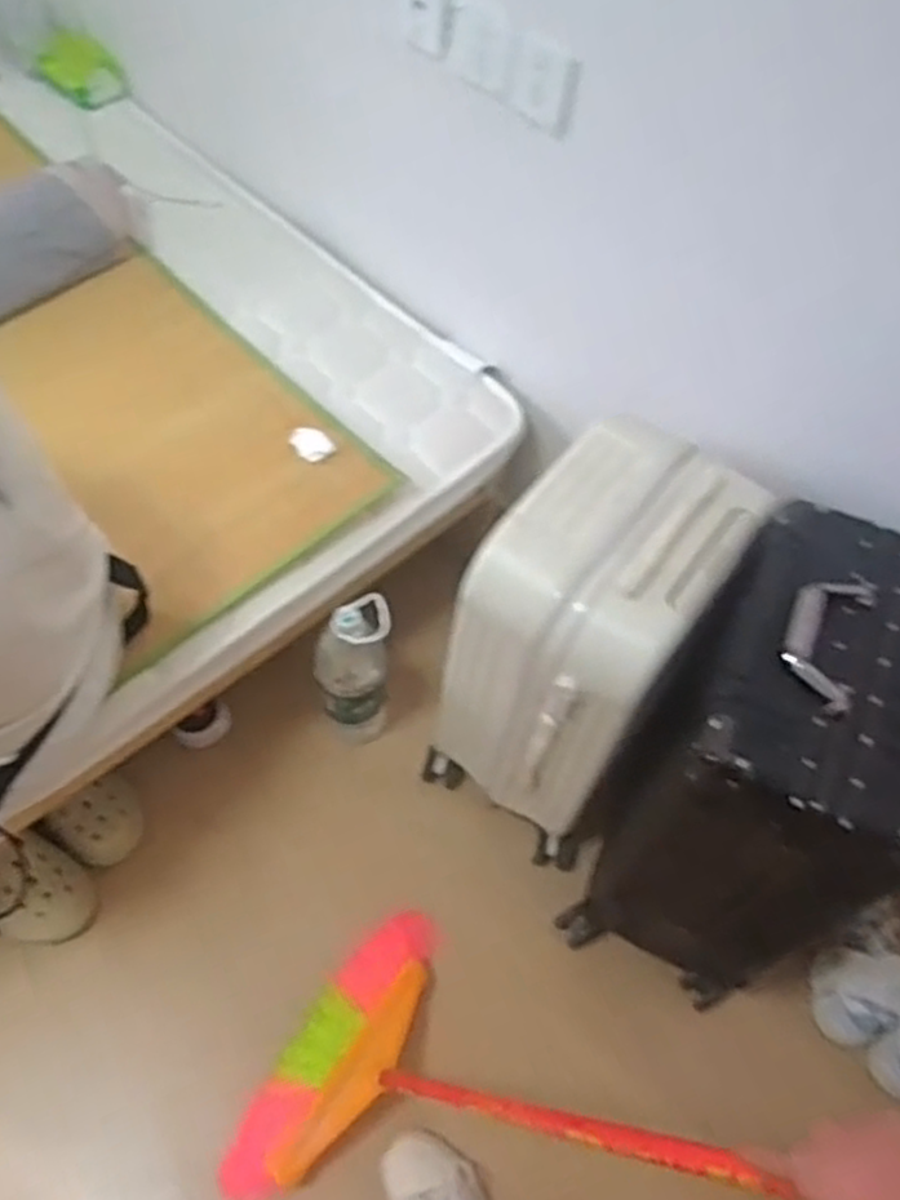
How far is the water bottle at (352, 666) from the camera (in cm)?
147.5
